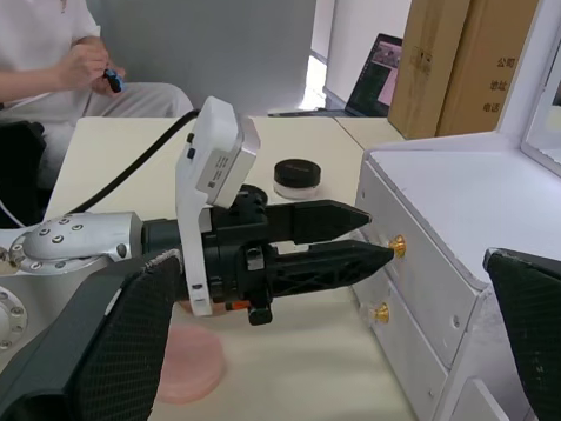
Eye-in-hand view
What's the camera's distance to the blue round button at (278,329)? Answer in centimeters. I can't see the blue round button here.
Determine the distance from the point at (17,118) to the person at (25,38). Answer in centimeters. 18.8 centimetres.
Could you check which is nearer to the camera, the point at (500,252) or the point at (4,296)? The point at (500,252).
